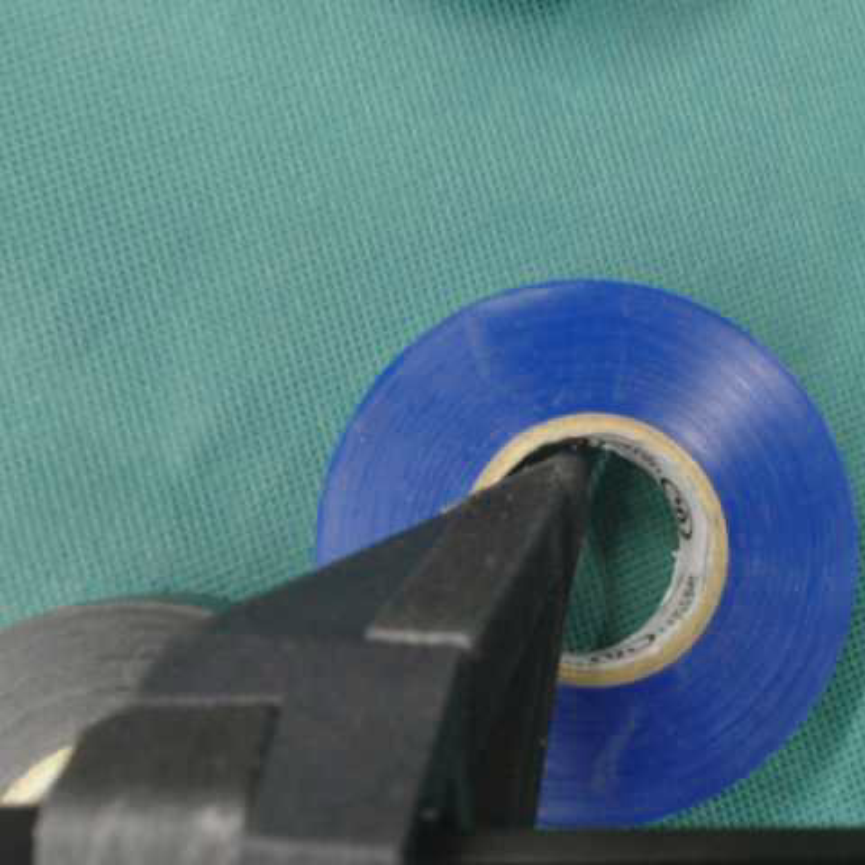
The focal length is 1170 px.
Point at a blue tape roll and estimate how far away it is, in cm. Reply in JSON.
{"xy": [719, 685], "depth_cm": 15.8}
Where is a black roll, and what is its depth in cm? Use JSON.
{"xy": [71, 667], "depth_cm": 14.6}
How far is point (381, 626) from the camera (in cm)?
9.1
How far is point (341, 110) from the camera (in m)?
0.174
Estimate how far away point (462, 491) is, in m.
0.154
